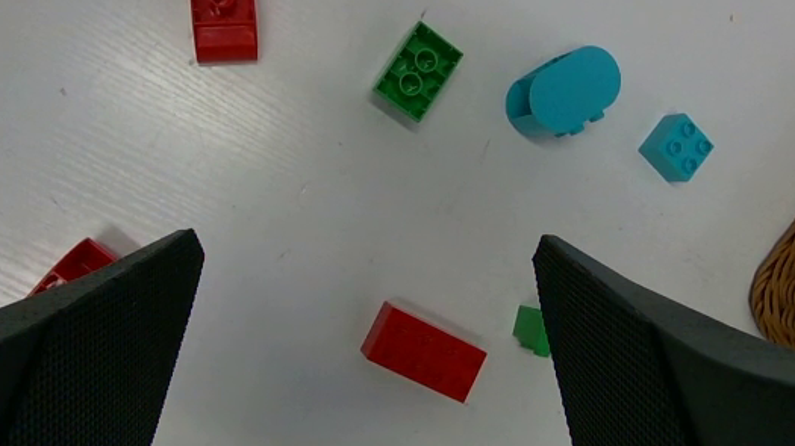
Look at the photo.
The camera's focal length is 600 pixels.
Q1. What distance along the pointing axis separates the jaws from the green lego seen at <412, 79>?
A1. about 167 millimetres

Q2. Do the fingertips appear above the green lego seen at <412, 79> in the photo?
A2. no

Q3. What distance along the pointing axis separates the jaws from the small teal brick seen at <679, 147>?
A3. about 167 millimetres

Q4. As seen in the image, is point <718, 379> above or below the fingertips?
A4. below

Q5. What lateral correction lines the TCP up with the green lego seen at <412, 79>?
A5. 17 millimetres right

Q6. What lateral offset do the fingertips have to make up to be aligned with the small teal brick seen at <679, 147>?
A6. 184 millimetres right

